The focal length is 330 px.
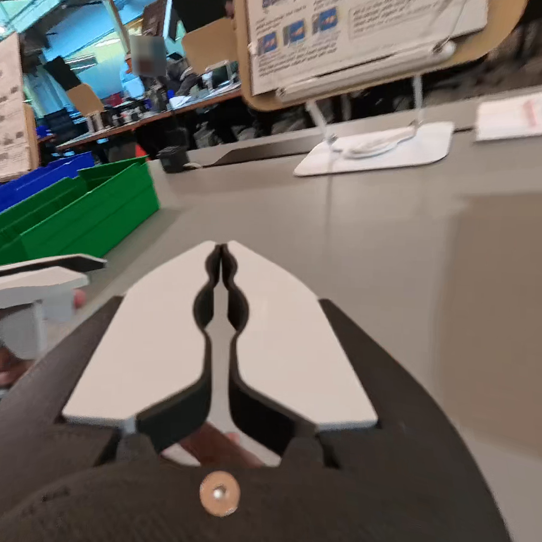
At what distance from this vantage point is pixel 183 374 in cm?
7.2

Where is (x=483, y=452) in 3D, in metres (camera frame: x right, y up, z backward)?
(0.109, -0.096, -0.200)

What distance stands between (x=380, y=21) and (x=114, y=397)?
520mm

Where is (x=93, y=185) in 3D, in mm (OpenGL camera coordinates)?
(-394, 187, -675)

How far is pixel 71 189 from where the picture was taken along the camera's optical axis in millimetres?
647

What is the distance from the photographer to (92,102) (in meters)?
2.476

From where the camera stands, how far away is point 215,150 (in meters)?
0.907

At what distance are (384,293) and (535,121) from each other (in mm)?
408

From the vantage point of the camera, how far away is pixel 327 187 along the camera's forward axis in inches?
20.68

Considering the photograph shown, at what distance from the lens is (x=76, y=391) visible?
0.064 metres

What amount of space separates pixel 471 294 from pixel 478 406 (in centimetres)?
10.0

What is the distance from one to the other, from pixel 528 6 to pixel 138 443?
198.4cm

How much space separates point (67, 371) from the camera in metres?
0.068

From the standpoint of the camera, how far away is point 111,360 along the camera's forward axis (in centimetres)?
7.2

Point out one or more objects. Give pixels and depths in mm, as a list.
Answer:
- green bin (65,218): 443 mm
- table (384,253): 360 mm
